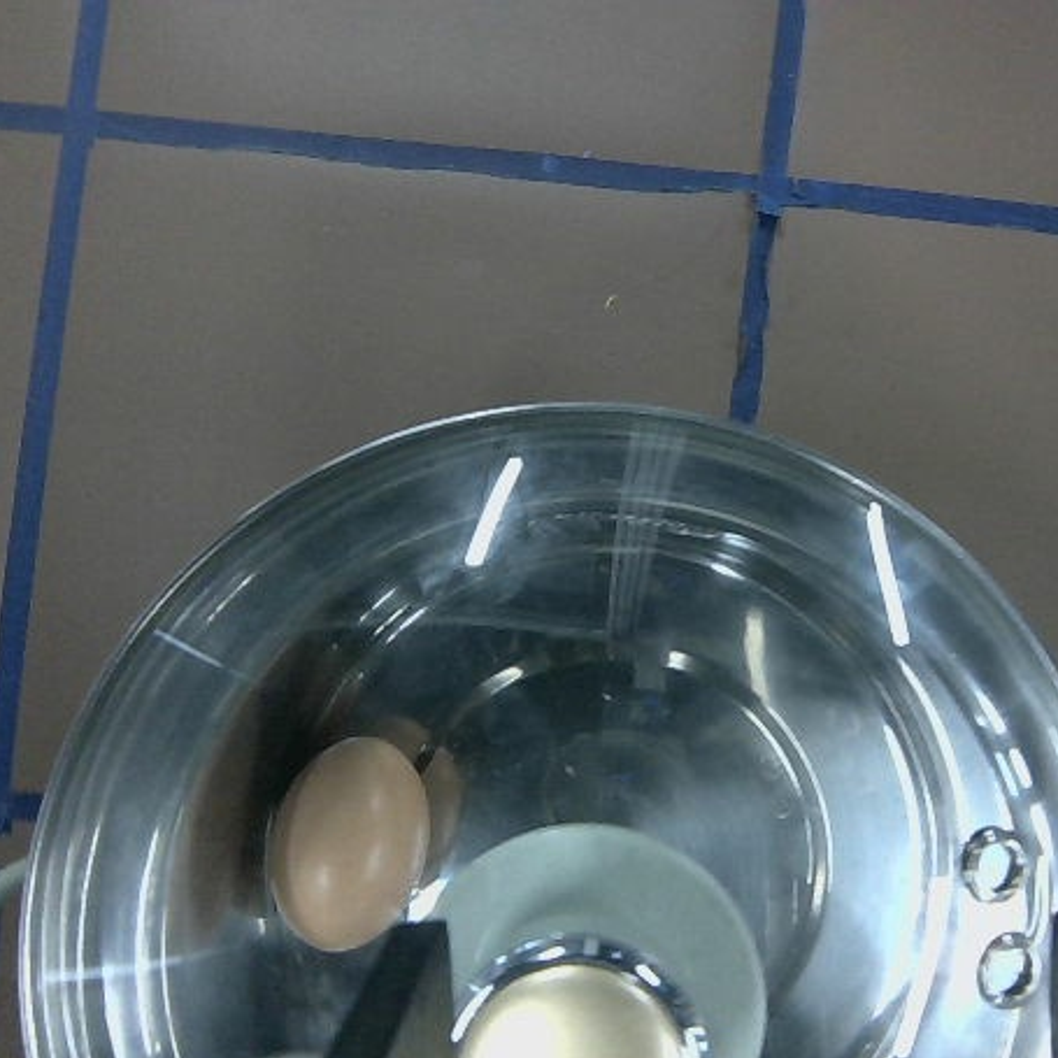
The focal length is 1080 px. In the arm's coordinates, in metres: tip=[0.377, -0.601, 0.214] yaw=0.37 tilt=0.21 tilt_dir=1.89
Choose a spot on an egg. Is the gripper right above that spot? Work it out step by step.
Egg: pixel (349, 835)
Where the gripper would land: (723, 884)
Offset right in the image ≈ -0.098 m
Offset up in the image ≈ -0.003 m
Image right, in the arm's axes = (cos(yaw), sin(yaw)) = (cos(0.37), sin(0.37)) = (0.932, 0.362)
Image up, in the arm's axes = (-sin(yaw), cos(yaw)) = (-0.362, 0.932)
Move = offset right × image right + offset up × image up = -0.098 × (0.932, 0.362) + (-0.003) × (-0.362, 0.932) = (-0.090, -0.038) m
Goal = tip + move = (0.377, -0.601) + (-0.090, -0.038) = (0.287, -0.639) m
Length of the move = √((-0.090)² + (-0.038)²) = 0.098 m
Lined up (within 0.02 m)? 0.098 ≥ 0.02, so no
